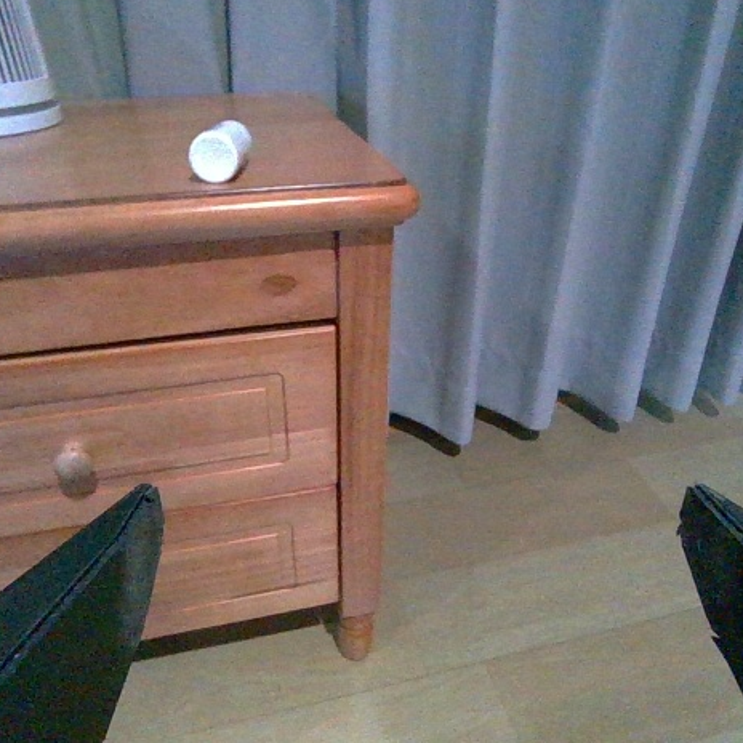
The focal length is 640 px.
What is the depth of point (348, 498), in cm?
53.4
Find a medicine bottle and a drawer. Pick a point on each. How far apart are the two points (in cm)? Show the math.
Medicine bottle: pixel (220, 152), depth ≈ 39.0 cm
Drawer: pixel (95, 439), depth ≈ 44.8 cm
Offset across the image ≈ 20.9 cm
Depth offset = 44.8 − 39.0 = 5.8 cm
Straight-line distance = √(offset across the image² + depth offset²) = √(20.9² + 5.8²) = 21.7 cm
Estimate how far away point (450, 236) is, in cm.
82.1
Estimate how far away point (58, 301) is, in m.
0.39
